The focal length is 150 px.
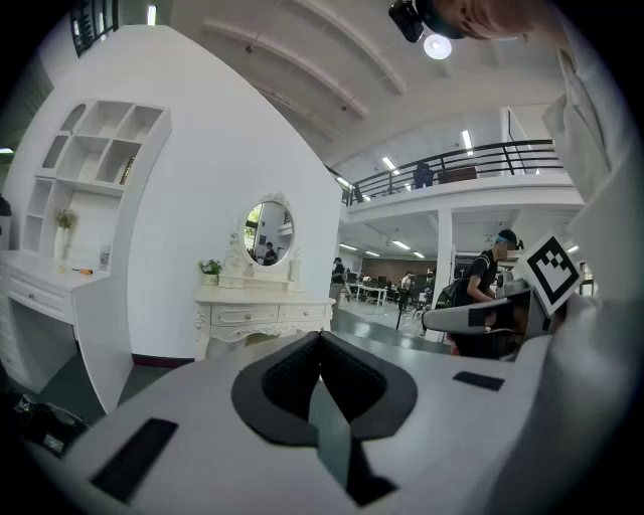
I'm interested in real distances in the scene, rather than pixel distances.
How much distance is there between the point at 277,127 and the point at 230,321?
5.754 feet

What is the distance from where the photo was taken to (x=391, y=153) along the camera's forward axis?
11.952ft

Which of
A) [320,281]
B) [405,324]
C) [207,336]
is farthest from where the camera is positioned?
[405,324]

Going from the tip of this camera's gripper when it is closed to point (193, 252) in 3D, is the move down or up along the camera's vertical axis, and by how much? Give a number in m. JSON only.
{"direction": "up", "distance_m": 0.083}

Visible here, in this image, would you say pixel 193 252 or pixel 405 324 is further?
pixel 405 324

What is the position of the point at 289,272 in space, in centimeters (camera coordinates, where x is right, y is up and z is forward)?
(-28.7, -13.8, 137.4)

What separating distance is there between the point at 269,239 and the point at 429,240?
5369 mm

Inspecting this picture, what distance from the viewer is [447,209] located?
2238 mm

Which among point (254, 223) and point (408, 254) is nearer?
point (254, 223)

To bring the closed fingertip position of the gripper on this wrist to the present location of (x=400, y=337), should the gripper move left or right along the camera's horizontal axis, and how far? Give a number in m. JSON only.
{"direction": "right", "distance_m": 1.553}

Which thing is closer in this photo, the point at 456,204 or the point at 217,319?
the point at 217,319

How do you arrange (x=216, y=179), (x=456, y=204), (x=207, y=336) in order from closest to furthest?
(x=207, y=336) → (x=216, y=179) → (x=456, y=204)

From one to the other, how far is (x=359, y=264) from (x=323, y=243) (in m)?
3.88

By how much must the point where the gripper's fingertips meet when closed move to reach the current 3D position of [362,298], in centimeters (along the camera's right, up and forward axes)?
(161.7, -153.3, 549.7)

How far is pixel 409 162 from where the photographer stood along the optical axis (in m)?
3.50

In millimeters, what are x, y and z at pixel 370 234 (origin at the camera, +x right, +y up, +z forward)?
(1662, 737, 4838)

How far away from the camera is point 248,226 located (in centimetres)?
115.3

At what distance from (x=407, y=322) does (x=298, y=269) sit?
3.53m

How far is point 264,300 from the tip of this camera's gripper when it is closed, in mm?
867

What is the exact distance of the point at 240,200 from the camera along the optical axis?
110.4 centimetres

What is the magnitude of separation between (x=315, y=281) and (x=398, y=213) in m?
2.46

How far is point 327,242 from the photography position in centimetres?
171.0

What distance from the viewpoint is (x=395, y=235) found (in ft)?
16.03

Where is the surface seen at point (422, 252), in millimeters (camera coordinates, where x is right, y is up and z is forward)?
(3708, 152, 4934)

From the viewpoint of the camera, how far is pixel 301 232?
1.46 m

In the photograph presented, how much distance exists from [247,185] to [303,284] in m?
1.04

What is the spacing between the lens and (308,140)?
391.7 centimetres
